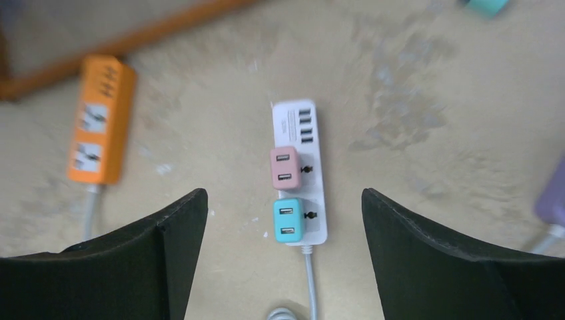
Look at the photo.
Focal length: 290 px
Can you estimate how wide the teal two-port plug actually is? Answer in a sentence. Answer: The estimated width of the teal two-port plug is 2.8 cm.
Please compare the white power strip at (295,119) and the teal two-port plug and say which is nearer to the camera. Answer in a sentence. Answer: Comparing how far the white power strip at (295,119) and the teal two-port plug are from the camera, the nearer is the teal two-port plug.
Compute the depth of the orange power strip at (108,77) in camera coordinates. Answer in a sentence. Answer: The z-distance from the camera to the orange power strip at (108,77) is 36.2 cm.
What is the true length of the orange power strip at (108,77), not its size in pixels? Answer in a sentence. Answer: The longest visible dimension of the orange power strip at (108,77) is 16.2 cm.
